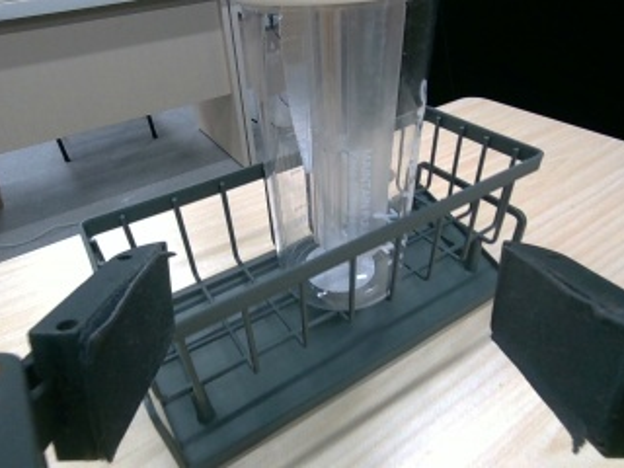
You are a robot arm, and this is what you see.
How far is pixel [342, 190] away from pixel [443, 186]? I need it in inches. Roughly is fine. 11 inches.
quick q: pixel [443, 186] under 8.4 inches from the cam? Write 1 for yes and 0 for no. 0
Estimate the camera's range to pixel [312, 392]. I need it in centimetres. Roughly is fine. 23 centimetres.
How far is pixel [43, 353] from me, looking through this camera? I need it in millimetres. 62 millimetres.
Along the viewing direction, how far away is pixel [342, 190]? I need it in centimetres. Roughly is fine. 17 centimetres.
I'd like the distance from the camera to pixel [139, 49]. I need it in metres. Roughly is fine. 1.32 metres.
